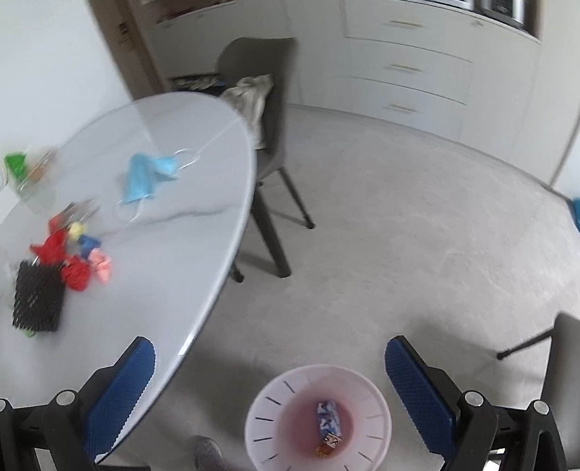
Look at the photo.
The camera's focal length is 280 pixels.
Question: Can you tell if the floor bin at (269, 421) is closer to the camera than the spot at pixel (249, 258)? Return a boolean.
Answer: true

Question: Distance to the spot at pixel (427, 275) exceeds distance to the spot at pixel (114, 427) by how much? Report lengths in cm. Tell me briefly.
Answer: 103.8 centimeters more distance.

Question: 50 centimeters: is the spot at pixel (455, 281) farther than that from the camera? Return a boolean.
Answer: true

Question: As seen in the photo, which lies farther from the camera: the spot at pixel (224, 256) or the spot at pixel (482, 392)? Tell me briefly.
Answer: That would be the spot at pixel (482, 392).

